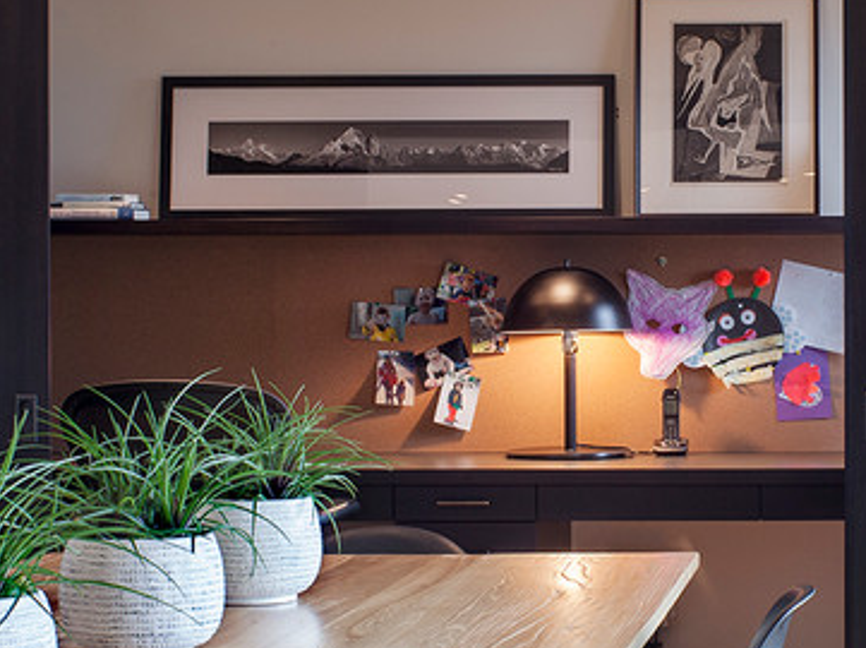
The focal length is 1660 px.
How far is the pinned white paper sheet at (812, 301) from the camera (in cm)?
496.5
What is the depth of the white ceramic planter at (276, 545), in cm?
228.1
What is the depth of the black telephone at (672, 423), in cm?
495.3
